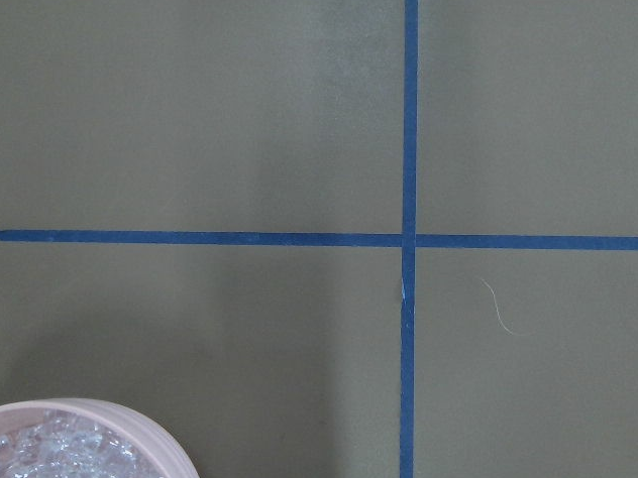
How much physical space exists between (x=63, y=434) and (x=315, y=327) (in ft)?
0.617

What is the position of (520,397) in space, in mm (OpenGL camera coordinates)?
(148, -117, -344)

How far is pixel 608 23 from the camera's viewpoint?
352 mm

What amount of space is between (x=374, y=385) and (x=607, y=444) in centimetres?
17.2

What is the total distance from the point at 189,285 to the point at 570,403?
30.1 centimetres

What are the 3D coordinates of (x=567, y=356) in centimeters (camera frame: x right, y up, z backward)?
(18.3, -8.6, -34.2)

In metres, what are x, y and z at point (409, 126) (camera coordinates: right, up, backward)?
(0.070, 0.088, -0.363)

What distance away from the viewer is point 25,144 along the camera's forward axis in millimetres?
393

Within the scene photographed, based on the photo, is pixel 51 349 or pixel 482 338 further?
pixel 51 349

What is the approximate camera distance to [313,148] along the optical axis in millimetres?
369

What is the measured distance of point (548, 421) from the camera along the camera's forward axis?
0.341 metres

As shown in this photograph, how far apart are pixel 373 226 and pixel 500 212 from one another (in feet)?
0.315

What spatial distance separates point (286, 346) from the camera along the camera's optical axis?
36.2 centimetres

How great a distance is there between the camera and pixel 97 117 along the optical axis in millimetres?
388

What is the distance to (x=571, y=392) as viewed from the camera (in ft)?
1.117

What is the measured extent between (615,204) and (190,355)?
13.50 inches

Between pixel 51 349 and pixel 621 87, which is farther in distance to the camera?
pixel 51 349

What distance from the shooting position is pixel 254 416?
14.21 inches

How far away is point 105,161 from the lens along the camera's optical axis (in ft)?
1.263

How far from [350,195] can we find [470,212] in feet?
0.303

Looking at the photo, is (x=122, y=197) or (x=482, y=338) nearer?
(x=482, y=338)
